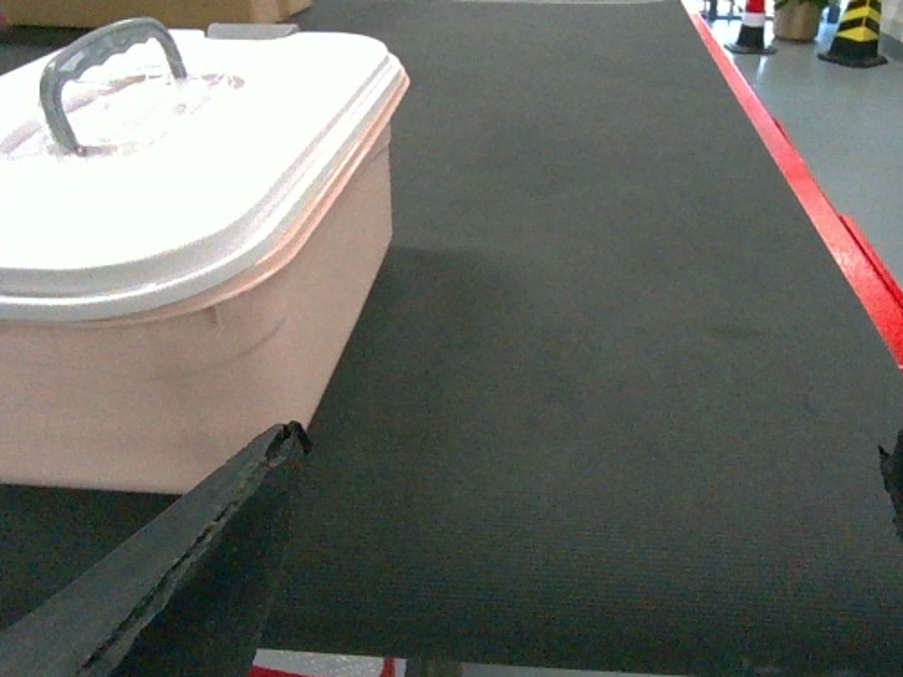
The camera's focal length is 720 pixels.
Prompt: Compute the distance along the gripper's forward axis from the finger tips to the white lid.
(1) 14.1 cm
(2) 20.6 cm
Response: (2) 20.6 cm

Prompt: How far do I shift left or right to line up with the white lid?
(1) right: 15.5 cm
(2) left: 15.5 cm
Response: (2) left: 15.5 cm

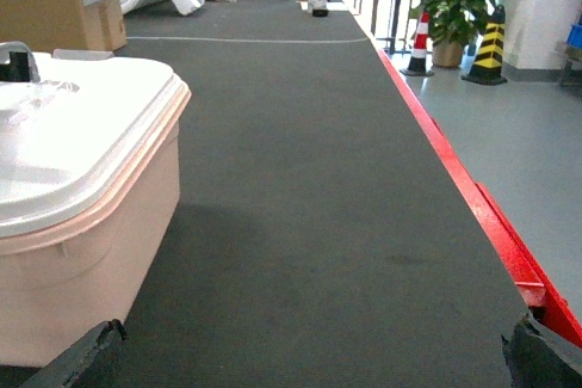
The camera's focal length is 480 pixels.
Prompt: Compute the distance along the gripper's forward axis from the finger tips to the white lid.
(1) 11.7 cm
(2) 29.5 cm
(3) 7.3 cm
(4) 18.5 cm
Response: (4) 18.5 cm

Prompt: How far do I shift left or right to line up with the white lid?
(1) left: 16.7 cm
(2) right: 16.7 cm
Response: (1) left: 16.7 cm

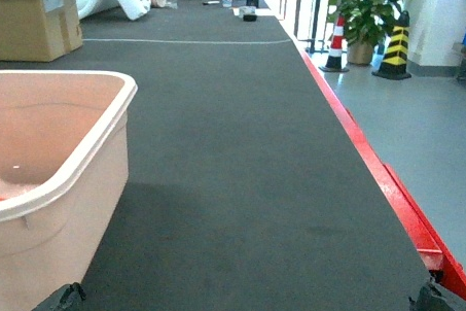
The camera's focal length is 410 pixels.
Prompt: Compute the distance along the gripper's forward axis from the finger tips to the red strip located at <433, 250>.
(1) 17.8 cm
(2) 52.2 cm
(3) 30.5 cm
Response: (3) 30.5 cm

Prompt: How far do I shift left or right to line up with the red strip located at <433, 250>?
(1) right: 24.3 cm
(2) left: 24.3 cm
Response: (1) right: 24.3 cm

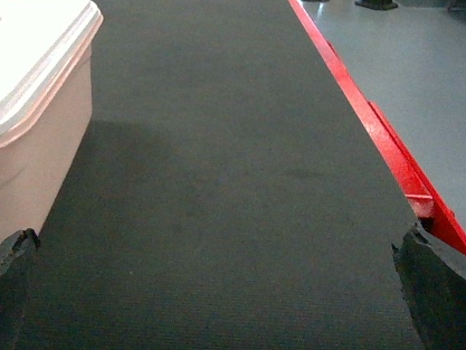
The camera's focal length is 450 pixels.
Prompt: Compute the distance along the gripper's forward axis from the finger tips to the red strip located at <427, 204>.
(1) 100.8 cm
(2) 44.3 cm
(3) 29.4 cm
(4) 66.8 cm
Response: (3) 29.4 cm

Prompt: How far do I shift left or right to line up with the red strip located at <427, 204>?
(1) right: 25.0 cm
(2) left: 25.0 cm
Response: (1) right: 25.0 cm

